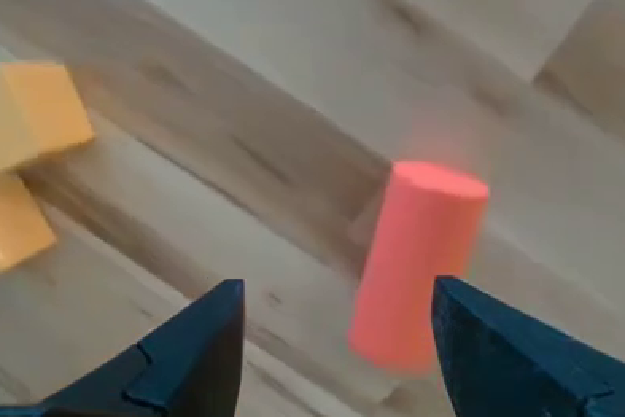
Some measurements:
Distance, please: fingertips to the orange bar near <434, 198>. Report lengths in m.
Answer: roughly 0.052 m
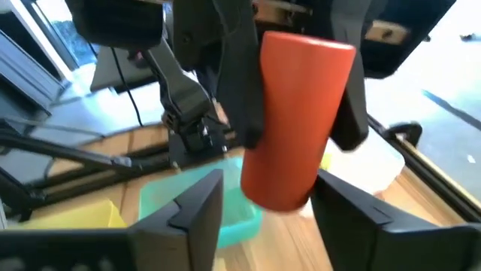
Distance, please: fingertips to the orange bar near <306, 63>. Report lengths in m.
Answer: roughly 0.057 m
